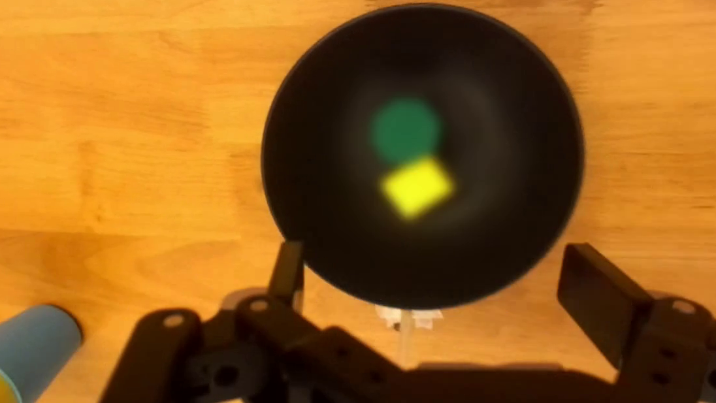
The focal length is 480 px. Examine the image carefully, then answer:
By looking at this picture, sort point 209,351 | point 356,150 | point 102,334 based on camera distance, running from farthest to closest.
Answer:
1. point 102,334
2. point 356,150
3. point 209,351

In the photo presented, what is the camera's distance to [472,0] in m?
0.285

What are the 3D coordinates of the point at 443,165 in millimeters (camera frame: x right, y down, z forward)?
(57, -24, 323)

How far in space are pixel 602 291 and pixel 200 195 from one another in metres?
0.292

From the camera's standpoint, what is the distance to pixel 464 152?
12.48 inches

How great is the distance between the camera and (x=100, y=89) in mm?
340

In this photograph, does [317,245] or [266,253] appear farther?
[266,253]

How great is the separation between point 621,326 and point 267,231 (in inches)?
10.70

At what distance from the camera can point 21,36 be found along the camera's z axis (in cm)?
33.3

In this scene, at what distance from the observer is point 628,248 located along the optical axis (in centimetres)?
32.6

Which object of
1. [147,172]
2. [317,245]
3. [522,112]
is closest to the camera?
[522,112]

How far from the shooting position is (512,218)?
303 mm

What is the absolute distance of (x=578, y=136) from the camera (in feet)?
0.790

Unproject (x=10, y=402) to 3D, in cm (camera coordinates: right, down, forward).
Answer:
(-25.2, 14.6, 33.8)

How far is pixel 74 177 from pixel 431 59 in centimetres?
28.7

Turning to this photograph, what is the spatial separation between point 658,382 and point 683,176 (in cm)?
26.9

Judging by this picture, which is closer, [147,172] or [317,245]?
[317,245]

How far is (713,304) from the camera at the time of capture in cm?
33.1

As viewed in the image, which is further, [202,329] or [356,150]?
[356,150]

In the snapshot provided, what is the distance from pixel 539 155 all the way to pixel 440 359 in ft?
0.612

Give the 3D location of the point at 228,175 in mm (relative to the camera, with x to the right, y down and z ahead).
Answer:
(-95, -19, 351)

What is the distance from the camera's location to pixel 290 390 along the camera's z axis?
96mm

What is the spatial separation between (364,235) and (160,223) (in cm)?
16.6
